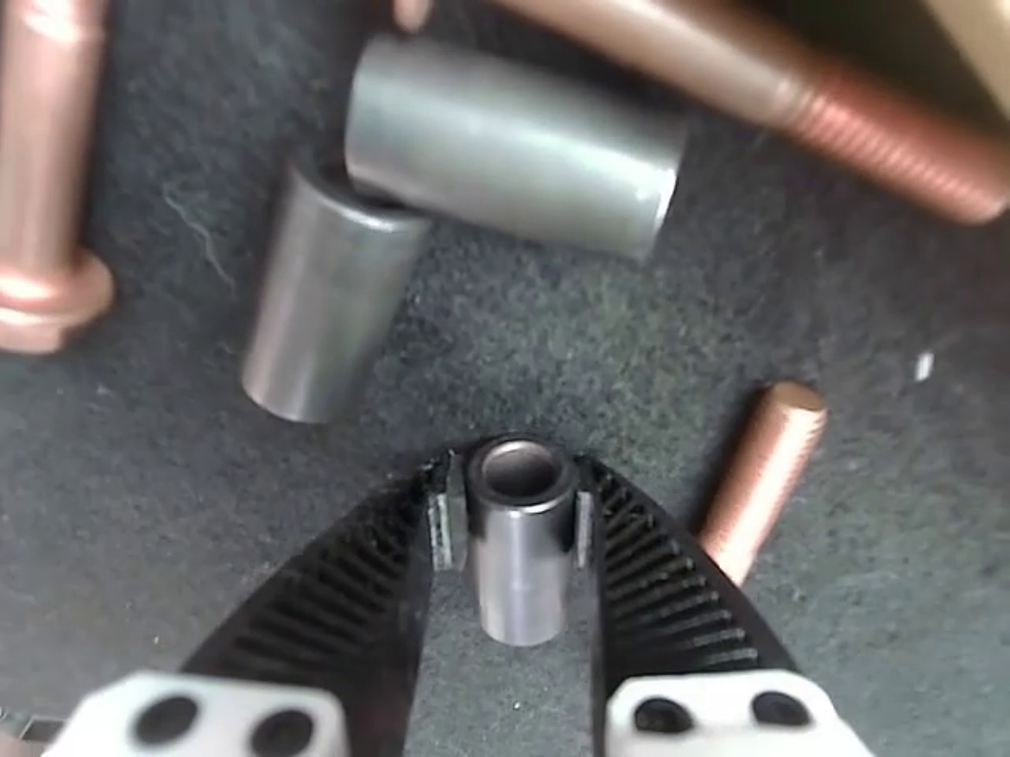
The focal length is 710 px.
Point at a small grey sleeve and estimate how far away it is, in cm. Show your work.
Pixel: (513, 544)
Endpoints: (471, 540), (573, 540)
Apparent size = 573 − 471 = 102 px
Real size ≈ 1.7 cm
Depth = focal length × real size / apparent size = 710 × 1.7 / 102 = 11.8 cm
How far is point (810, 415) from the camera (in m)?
0.114
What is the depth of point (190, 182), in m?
0.108
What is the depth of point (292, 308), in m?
0.103
